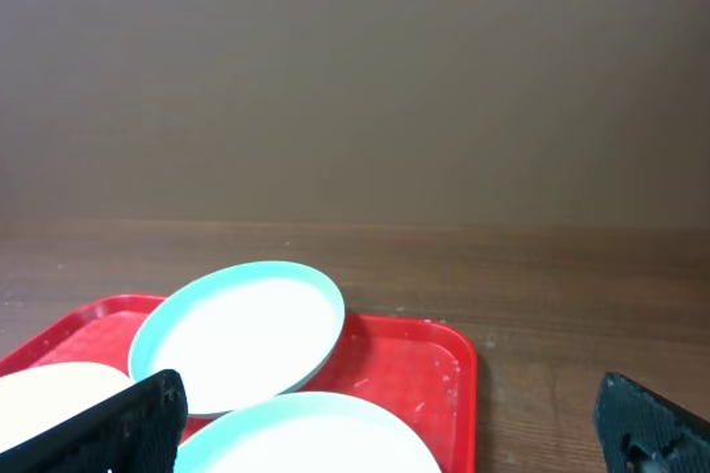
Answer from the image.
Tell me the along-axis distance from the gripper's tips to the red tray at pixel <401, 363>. 216 mm.
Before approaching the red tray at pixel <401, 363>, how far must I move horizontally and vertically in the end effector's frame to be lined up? Right 8 mm, down 181 mm.
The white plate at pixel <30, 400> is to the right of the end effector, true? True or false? False.
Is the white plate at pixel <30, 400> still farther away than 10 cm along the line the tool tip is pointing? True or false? True.
